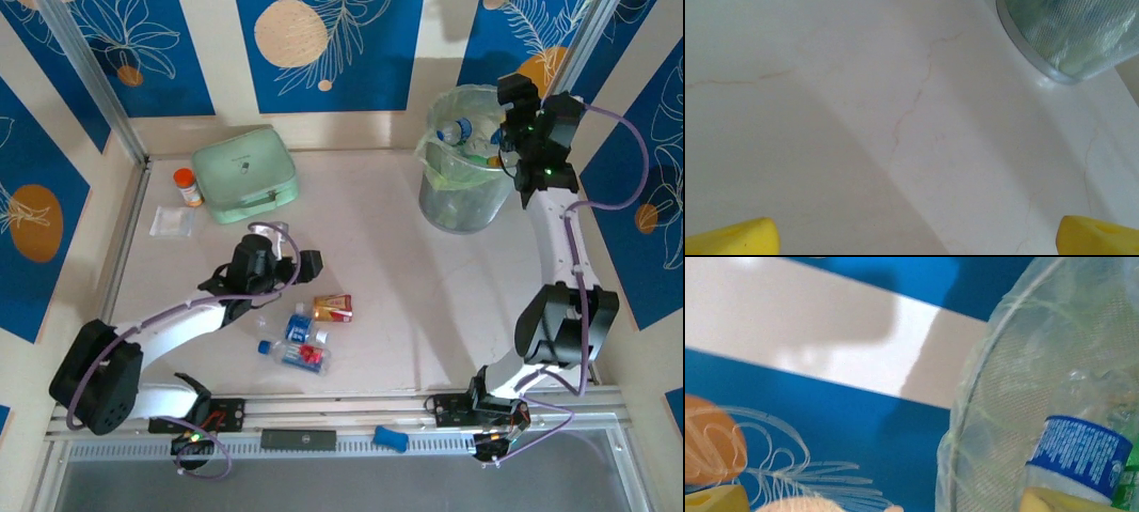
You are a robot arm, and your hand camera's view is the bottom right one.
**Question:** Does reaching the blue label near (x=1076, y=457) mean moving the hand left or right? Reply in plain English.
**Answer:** Hmm, right.

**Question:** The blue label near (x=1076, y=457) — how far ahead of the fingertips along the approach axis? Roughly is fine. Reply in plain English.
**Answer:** Something like 97mm.

